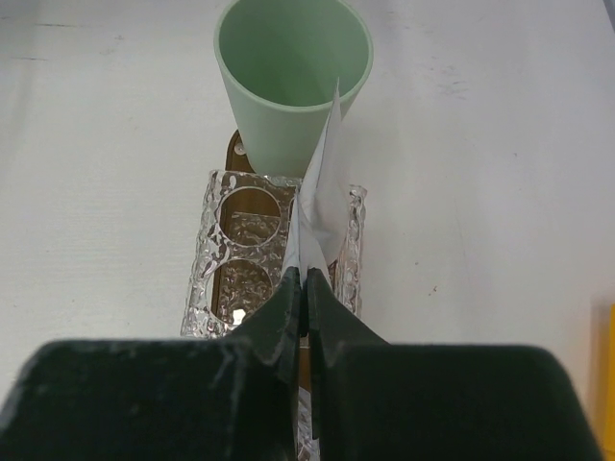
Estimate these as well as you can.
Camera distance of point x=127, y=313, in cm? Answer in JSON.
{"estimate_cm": 29.7}

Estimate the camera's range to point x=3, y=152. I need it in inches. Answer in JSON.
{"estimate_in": 12.7}

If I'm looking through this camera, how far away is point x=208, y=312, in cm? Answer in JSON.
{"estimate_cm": 20.5}

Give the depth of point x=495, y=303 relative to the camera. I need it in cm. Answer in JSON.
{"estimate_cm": 33.8}

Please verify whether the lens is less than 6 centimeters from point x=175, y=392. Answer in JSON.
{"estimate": true}

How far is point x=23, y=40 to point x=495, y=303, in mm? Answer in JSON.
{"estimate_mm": 510}

